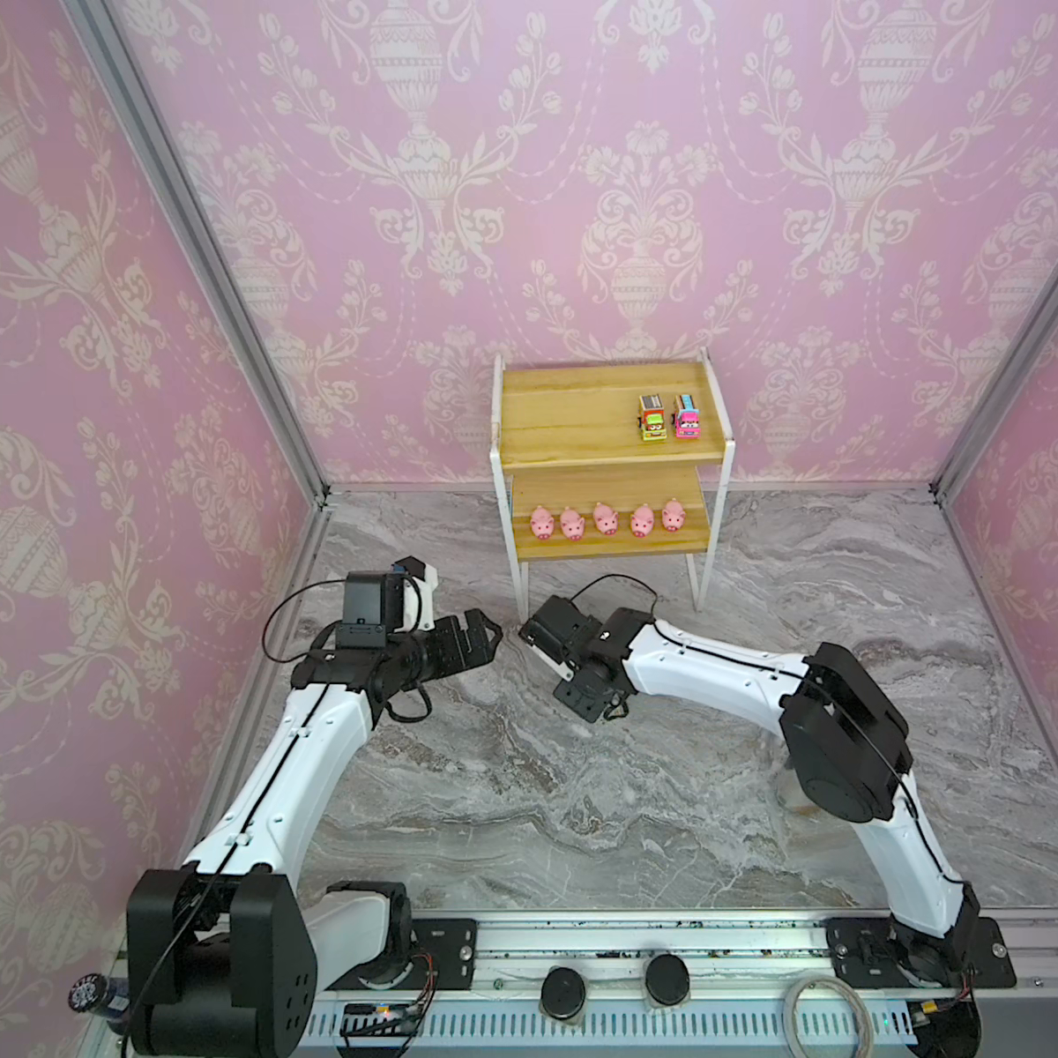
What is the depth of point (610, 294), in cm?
97.5
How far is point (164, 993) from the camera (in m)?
0.40
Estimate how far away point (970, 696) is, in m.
0.97
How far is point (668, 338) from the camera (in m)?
1.03
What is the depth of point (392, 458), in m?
1.23
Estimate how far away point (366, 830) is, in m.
0.85
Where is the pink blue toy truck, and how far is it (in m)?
(686, 420), 0.811 m
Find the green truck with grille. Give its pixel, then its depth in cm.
(651, 418), 81.0 cm
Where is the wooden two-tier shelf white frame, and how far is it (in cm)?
(604, 457), 81.2 cm
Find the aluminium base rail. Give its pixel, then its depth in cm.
(379, 955), 64.0 cm
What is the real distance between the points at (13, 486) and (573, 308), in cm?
70.8
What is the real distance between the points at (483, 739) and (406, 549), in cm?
38.9
